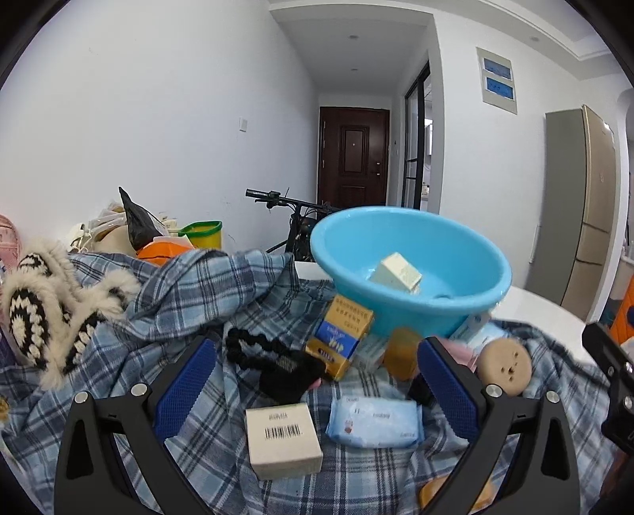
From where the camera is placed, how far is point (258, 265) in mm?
312

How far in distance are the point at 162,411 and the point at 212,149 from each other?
1.22 meters

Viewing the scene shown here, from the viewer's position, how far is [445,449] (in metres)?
0.15

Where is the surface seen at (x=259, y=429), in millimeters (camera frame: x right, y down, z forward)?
(-43, 121, 149)

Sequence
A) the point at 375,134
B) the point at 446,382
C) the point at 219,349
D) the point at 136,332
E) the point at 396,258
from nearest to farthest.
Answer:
the point at 446,382
the point at 136,332
the point at 219,349
the point at 396,258
the point at 375,134

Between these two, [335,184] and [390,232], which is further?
[335,184]

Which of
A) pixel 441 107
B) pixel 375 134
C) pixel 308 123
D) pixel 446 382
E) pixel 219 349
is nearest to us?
pixel 446 382

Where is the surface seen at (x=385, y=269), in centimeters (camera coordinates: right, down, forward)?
(9.1, 0.3, 31.4)

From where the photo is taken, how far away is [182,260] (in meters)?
0.27

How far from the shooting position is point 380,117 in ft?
11.66

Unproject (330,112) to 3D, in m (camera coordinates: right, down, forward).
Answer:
(0.242, -2.728, 3.656)

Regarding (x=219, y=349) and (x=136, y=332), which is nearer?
(x=136, y=332)

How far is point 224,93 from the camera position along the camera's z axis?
3.162ft

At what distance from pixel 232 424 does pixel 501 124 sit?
6.745ft

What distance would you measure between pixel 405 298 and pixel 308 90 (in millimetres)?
3483

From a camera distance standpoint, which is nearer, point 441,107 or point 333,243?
point 333,243

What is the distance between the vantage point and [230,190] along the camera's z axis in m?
1.26

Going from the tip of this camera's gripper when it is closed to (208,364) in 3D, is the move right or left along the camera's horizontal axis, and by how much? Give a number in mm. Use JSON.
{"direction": "left", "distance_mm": 47}

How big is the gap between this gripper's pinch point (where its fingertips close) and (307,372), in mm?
121

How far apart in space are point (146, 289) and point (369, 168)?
4.24 metres

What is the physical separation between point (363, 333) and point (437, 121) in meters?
1.78

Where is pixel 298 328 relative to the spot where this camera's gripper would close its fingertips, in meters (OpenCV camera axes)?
(-0.025, 0.051, 0.204)

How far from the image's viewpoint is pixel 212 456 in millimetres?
146

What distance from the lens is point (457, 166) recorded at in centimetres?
134.1

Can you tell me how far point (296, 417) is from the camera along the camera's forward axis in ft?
0.54

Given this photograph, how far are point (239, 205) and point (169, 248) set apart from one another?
1070 mm

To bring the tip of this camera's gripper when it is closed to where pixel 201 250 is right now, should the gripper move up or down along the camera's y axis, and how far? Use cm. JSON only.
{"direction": "up", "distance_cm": 5.5}
